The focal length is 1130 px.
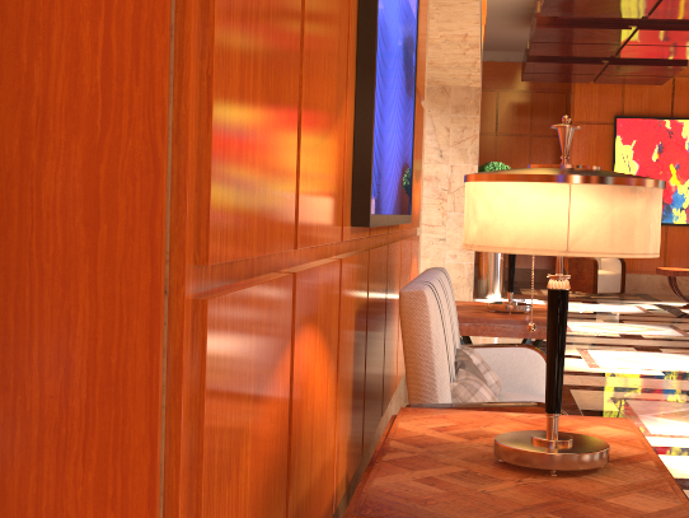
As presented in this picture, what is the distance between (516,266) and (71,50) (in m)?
19.3

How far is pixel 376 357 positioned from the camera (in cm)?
450

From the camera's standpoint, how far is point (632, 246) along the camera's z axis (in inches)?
94.3

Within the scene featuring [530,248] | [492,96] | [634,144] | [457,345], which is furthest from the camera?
[492,96]

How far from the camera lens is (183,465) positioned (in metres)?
1.66

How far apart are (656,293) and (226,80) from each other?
56.7 feet

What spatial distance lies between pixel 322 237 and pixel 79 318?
1265mm

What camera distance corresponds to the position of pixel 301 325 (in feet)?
8.43

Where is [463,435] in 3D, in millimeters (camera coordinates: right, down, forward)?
(310, 460, 2913)

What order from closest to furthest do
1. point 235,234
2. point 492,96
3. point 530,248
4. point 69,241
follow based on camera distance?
point 69,241, point 235,234, point 530,248, point 492,96

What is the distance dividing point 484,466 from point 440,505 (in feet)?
1.25

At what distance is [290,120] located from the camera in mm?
2322

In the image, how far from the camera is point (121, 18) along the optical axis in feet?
5.25

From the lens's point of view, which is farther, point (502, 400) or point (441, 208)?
point (441, 208)

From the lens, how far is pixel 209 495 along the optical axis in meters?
1.73

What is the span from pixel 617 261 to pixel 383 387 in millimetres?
13326

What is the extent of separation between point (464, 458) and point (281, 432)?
1.68 ft

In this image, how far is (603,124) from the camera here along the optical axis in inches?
715

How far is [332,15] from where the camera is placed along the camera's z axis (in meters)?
2.87

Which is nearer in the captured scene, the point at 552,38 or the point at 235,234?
the point at 235,234

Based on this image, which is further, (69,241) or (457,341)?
(457,341)

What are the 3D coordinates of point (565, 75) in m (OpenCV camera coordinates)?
(3.26, -2.70, 16.53)

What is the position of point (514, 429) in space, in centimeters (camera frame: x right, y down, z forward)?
(46, 46, 302)
